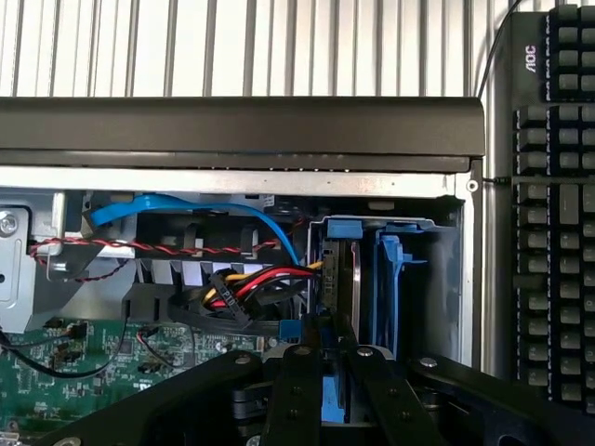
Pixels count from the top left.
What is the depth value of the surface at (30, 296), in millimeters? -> 246 millimeters
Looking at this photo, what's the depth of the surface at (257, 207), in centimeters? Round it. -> 21 centimeters
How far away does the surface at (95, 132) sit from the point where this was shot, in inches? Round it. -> 7 inches
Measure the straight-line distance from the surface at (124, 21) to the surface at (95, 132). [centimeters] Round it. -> 27 centimeters
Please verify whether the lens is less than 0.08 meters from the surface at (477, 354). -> no
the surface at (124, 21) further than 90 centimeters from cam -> no
